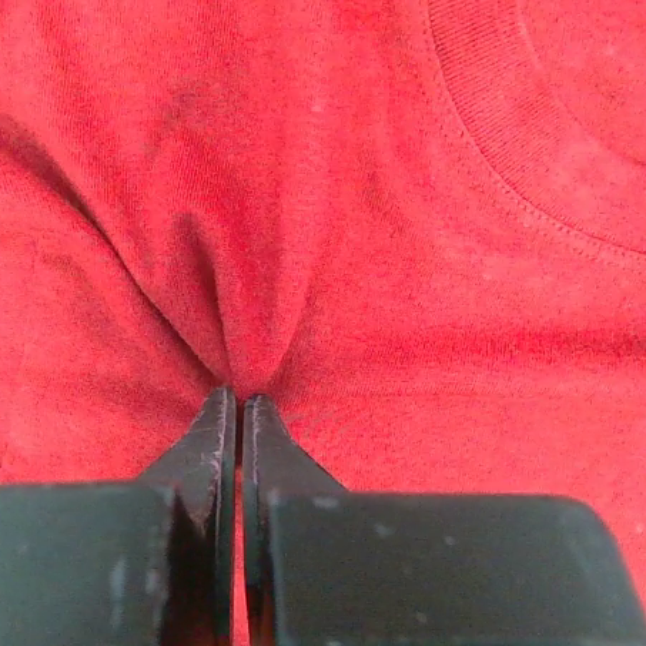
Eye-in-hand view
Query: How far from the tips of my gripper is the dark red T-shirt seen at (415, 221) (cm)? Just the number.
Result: 6.4
